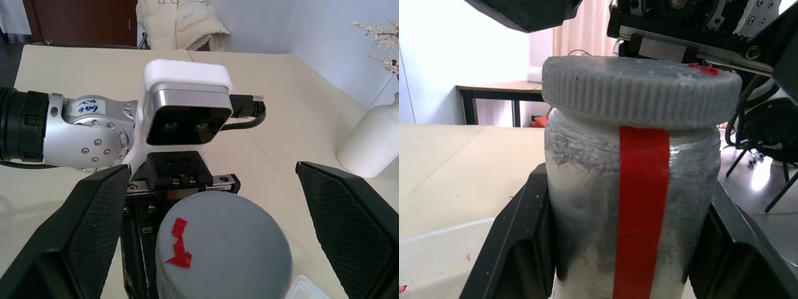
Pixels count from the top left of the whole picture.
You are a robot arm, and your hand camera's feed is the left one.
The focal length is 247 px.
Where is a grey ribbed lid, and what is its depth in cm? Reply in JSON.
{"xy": [224, 250], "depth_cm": 7.6}
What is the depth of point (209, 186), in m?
0.14
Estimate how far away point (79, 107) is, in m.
0.18
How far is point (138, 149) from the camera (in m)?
0.15
